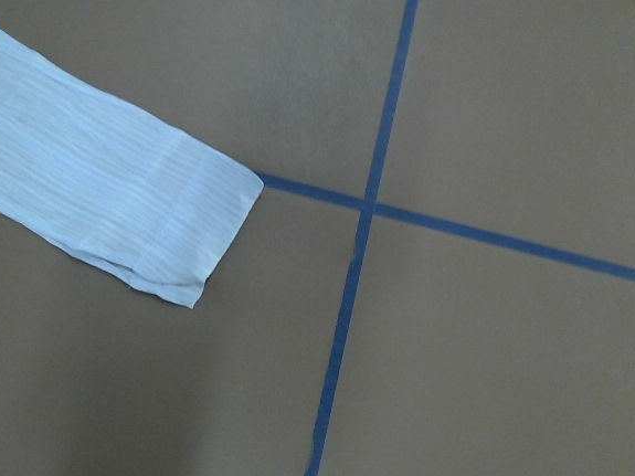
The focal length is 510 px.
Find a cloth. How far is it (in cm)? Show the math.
Position in the image: (113, 184)
Opposite edges: (21, 222), (99, 90)
Apparent size = sqrt((99 - 21)^2 + (222 - 90)^2) = 153 px
Real size: about 11.8 cm
Depth = focal length * real size / apparent size = 510 * 11.8 / 153 = 39.3 cm
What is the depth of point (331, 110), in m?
0.415
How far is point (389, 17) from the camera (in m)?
0.431
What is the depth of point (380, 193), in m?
0.408
